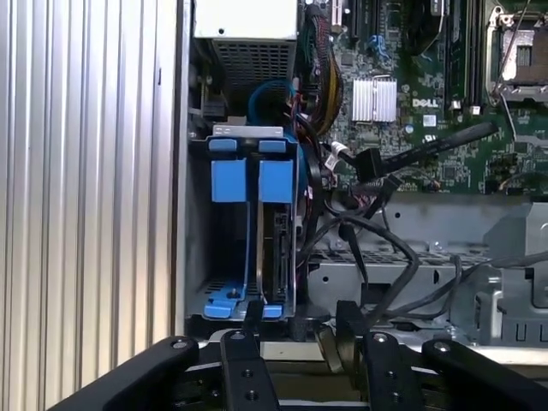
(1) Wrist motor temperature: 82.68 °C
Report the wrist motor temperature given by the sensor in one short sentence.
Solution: The wrist motor temperature is 82.68 °C.
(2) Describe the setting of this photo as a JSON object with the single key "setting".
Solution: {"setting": "inside an open desktop computer case, next to a ridged metallic surface"}
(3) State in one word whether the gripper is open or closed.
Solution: Open
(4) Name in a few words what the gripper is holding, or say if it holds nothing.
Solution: Nothing
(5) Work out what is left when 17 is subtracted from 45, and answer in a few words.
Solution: Twenty-eight is left
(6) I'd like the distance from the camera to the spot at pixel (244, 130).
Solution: 211 mm
